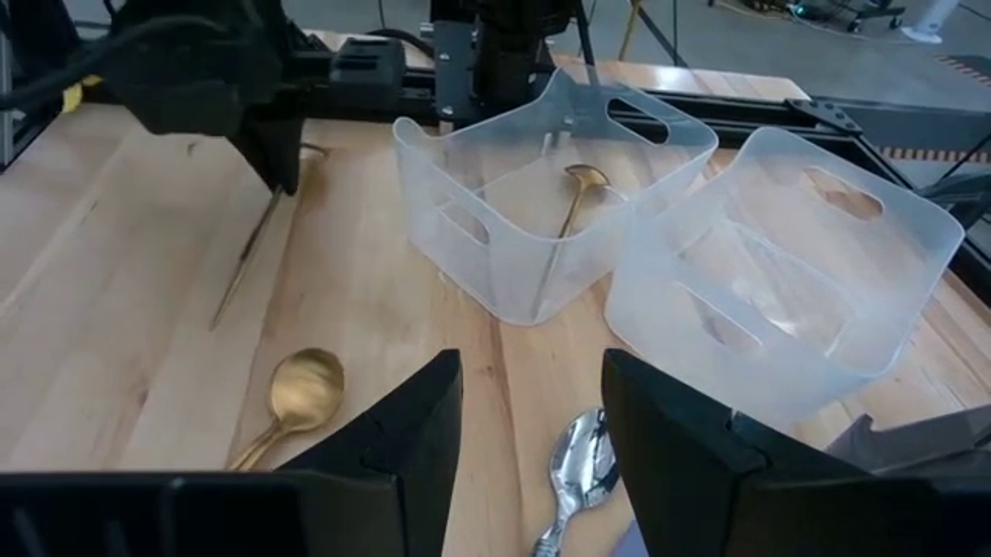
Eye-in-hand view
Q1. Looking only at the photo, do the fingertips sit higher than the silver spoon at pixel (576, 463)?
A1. Yes.

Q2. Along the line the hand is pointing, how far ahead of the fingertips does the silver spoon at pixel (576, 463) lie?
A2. 0.104m in the pointing direction.

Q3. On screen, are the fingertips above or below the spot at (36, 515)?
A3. In the picture, the fingertips are above the spot at (36, 515).

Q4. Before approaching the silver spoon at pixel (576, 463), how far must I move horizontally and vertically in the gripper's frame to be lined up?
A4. Shift 0.031m to the right and 0.115m down.

